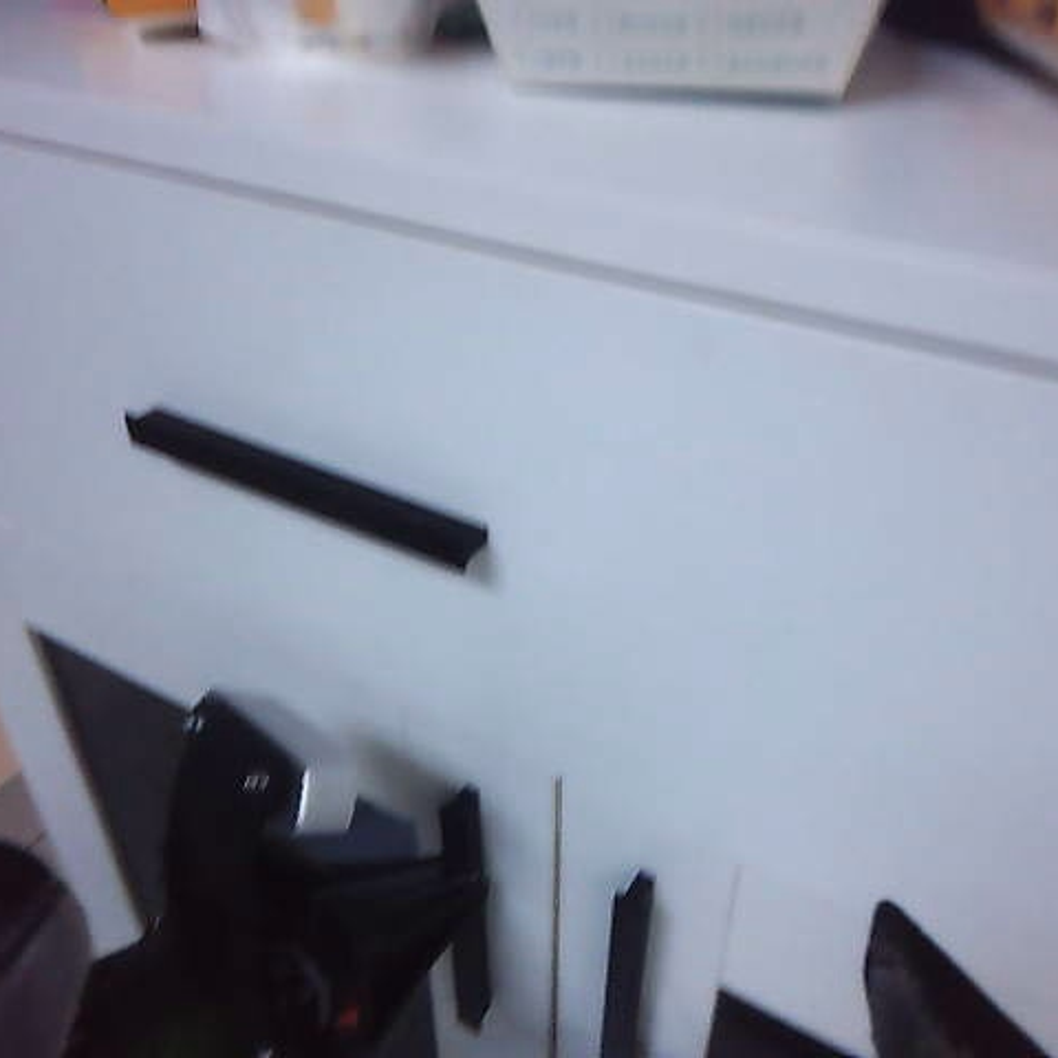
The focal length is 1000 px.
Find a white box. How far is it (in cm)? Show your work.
Pixel: (684, 45)
Edges: (492, 50), (865, 50)
Size in pixels = 865 - 492 = 373 px
Real size: about 11.1 cm
Distance = focal length * real size / size in pixels = 1000 * 11.1 / 373 = 29.8 cm
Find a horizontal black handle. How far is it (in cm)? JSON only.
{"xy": [298, 488], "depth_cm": 33.4}
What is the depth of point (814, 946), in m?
0.331
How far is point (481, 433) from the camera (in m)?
0.294
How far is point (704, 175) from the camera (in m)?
0.250
